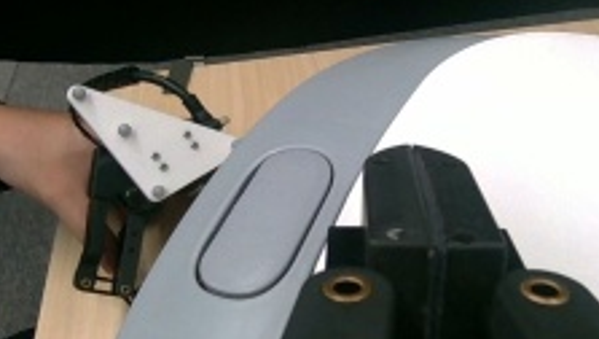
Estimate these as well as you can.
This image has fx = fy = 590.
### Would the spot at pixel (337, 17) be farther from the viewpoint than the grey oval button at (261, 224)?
yes

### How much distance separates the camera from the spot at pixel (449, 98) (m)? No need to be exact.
0.15 meters

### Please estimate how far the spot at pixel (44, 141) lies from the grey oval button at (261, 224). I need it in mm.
297 millimeters

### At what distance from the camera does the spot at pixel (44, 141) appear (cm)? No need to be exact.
38 centimeters

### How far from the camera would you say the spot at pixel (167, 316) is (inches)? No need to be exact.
5 inches

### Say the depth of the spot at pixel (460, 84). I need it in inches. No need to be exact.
6 inches

